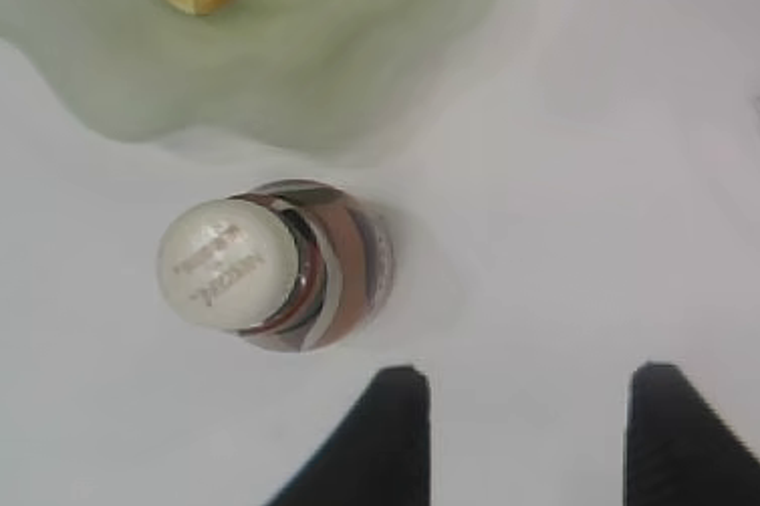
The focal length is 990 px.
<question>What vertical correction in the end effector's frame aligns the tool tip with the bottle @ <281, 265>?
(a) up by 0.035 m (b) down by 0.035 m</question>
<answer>b</answer>
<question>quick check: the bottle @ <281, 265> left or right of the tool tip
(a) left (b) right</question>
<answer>a</answer>
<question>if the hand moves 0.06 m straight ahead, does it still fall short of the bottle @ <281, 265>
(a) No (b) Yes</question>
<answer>b</answer>
